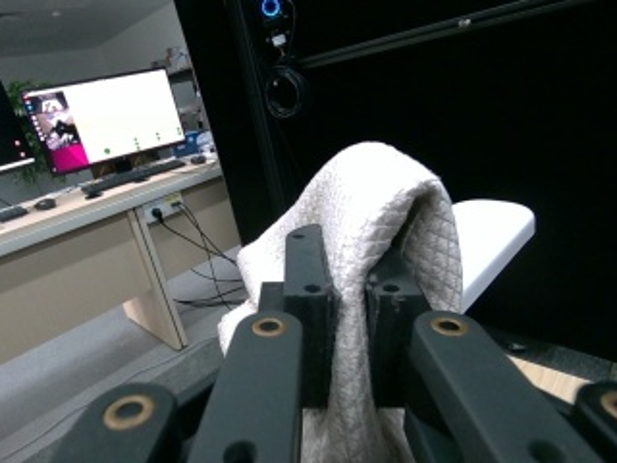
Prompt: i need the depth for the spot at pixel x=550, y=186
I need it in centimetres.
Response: 107

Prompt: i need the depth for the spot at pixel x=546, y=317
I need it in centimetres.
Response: 120

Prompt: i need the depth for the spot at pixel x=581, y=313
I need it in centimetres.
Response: 114

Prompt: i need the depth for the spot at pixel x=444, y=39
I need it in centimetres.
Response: 109

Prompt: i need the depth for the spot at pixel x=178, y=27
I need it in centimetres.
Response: 640

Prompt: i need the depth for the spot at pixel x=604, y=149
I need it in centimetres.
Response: 96

